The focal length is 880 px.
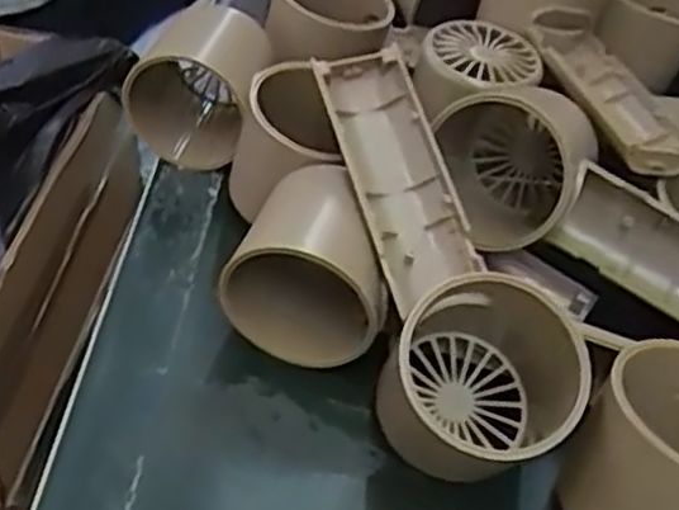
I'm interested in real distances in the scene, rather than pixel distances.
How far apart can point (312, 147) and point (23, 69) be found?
1.660 feet

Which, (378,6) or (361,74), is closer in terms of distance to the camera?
(361,74)

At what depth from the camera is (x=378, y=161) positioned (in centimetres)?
31.9

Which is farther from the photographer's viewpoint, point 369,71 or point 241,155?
point 241,155

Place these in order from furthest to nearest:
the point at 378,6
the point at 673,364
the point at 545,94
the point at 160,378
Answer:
1. the point at 378,6
2. the point at 545,94
3. the point at 160,378
4. the point at 673,364

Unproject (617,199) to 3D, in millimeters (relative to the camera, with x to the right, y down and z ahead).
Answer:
(103, -20, 329)

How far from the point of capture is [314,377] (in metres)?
0.324

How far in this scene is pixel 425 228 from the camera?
12.26 inches

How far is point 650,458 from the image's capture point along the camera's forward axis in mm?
244

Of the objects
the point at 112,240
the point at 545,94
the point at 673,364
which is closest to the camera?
the point at 673,364

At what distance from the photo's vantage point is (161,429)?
11.76 inches

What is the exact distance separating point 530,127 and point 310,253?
0.447 ft

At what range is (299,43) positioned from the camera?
1.373ft

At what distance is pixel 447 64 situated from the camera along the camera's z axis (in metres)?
0.387

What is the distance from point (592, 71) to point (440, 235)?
0.436 feet

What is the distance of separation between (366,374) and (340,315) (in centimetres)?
2.5

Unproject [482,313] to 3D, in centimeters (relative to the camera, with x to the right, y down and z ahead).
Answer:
(4.8, 2.0, 30.0)

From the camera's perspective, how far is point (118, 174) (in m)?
0.768

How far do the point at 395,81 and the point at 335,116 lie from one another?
28 millimetres

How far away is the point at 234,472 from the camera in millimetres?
295

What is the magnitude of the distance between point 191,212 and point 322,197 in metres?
0.084

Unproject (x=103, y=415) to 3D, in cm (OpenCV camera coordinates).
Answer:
(-8.2, 5.6, 30.3)
